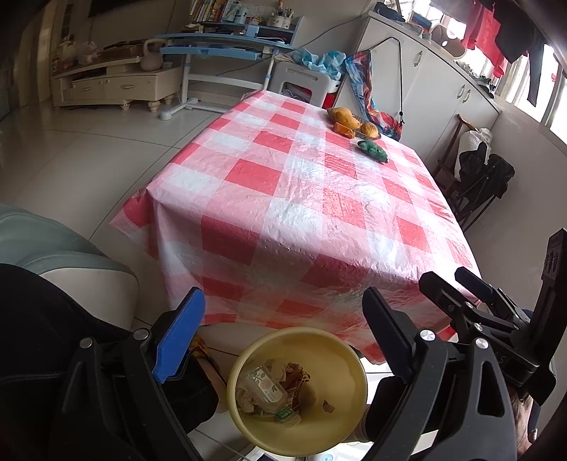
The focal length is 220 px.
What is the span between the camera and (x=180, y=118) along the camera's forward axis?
118.2 cm

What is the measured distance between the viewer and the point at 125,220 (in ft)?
0.673

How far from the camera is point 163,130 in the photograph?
105.0 centimetres

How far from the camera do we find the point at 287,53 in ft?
3.298

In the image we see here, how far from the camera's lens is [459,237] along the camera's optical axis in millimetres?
306

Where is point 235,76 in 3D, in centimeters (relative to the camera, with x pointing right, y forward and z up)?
(-33.1, 124.9, 109.5)

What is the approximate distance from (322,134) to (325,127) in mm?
46

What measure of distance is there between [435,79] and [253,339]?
5.444 ft

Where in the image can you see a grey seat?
[43, 245]

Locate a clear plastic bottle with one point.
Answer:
[269, 392]

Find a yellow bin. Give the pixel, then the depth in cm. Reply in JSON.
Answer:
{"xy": [340, 369], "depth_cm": 33.1}

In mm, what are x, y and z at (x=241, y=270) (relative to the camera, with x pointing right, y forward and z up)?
(-44, 236, -43)

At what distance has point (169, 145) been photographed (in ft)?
3.177

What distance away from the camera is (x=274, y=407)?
32.4 centimetres

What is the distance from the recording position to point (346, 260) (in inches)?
7.98

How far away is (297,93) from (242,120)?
102.9 cm

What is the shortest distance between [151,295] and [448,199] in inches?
67.94

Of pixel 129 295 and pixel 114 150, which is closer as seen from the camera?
pixel 129 295

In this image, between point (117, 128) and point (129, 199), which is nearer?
point (129, 199)

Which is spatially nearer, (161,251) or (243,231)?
(243,231)
